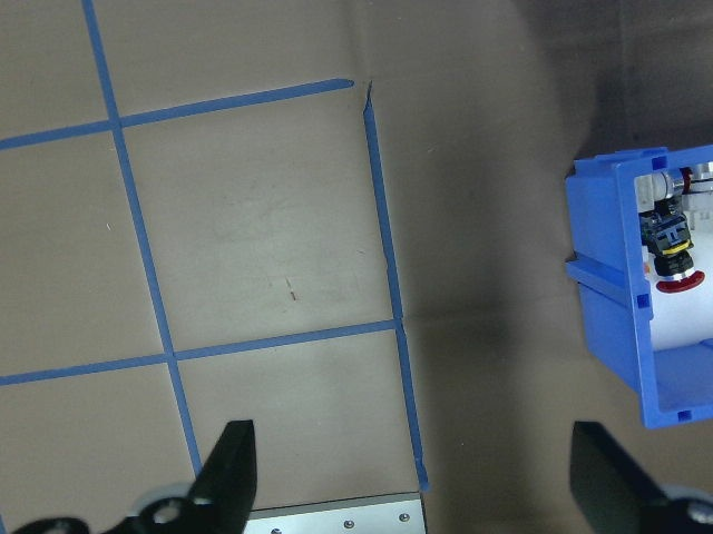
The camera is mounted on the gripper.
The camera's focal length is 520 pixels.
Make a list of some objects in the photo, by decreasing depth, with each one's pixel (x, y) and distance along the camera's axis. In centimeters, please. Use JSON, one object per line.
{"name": "white cylinder", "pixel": [684, 318], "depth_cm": 48.9}
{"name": "blue plastic bin", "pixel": [674, 386], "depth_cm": 42.3}

